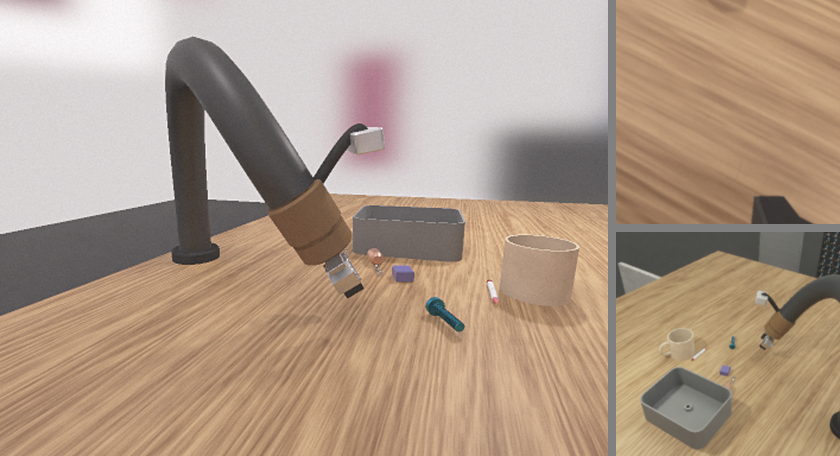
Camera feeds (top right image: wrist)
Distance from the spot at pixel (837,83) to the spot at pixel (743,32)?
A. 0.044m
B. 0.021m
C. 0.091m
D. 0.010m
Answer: A
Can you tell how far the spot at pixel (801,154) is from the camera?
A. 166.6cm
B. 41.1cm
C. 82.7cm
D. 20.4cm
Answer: D
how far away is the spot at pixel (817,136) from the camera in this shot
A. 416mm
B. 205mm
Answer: B
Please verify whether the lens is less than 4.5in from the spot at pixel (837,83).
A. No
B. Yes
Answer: A
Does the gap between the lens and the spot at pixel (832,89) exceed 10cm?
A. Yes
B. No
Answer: A
